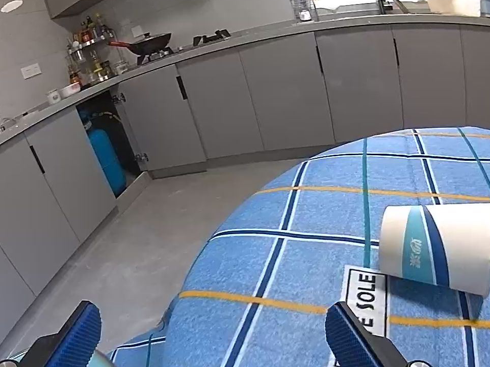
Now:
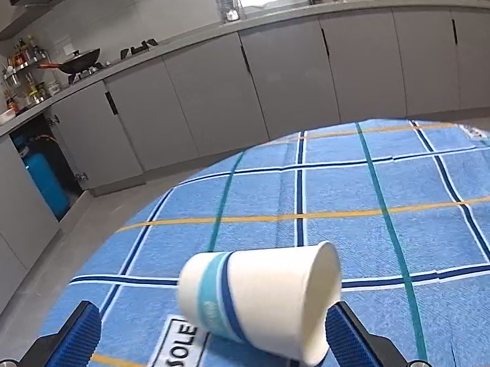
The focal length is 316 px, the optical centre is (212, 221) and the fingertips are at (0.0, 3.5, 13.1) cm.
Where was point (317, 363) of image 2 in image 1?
[484, 302]
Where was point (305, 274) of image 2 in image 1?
out of view
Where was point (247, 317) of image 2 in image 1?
[452, 255]
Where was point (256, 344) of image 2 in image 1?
[451, 285]
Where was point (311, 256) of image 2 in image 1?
out of view
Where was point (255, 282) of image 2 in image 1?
[455, 231]
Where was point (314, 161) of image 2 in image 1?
[435, 153]
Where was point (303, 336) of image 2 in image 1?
out of view
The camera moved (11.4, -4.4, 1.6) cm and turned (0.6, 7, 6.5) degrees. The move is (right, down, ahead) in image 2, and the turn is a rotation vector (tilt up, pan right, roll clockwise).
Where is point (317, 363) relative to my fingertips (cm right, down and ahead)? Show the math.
Match in image 1: (484, 302)
Lens distortion: too large to triangulate
Depth by eye ≈ 15.6 cm
Right of the camera ≈ 5.9 cm
Down from the camera ≈ 7.9 cm
From the fingertips = (right, down, depth) - fingertips = (5.9, 7.9, 15.6) - (0.0, 3.5, 13.1) = (5.9, 4.4, 2.5) cm
Between the fingers? no
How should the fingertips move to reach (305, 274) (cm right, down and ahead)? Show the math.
Match in image 1: out of view, so can't triangulate
Depth by eye ≈ 14.3 cm
Right of the camera ≈ 4.4 cm
Down from the camera ≈ 2.5 cm
From the fingertips = (right, down, depth) - fingertips = (4.4, 2.5, 14.3) - (0.0, 3.5, 13.1) = (4.4, -1.0, 1.2) cm
Between the fingers? maybe
